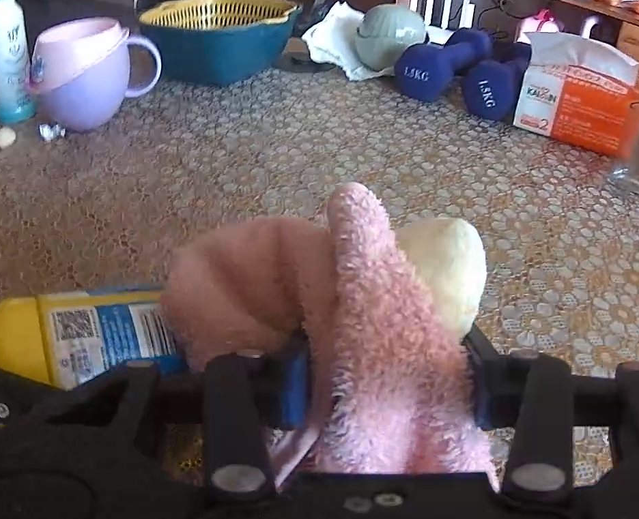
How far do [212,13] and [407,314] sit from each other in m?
0.628

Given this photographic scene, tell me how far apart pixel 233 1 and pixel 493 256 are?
50.3 cm

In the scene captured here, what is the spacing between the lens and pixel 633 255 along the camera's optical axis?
33.7cm

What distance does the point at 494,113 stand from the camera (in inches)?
19.49

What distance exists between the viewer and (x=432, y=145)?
1.494 ft

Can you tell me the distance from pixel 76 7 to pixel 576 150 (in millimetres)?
3512

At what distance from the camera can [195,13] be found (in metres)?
0.605

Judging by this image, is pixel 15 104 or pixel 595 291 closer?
pixel 595 291

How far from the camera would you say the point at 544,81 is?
17.63 inches

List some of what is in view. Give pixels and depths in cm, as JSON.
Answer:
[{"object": "white bottle", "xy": [7, 56], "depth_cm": 43.4}, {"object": "yellow container", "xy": [80, 335], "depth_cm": 17.1}, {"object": "orange box", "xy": [585, 110], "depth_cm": 43.9}, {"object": "yellow strainer", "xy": [216, 39], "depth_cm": 48.9}, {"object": "purple cup", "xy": [87, 76], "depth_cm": 40.9}]

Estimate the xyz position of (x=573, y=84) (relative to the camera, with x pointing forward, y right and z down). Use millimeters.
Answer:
(435, 247, -171)

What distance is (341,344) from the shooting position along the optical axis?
10.9 cm

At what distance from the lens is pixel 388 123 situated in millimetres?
490

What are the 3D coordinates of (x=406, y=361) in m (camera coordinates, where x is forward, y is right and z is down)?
(0.106, 0.018, 0.022)

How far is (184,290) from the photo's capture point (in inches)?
5.66

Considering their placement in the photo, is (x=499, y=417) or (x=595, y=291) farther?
(x=595, y=291)

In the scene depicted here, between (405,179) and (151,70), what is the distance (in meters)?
0.301

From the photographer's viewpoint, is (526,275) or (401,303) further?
(526,275)
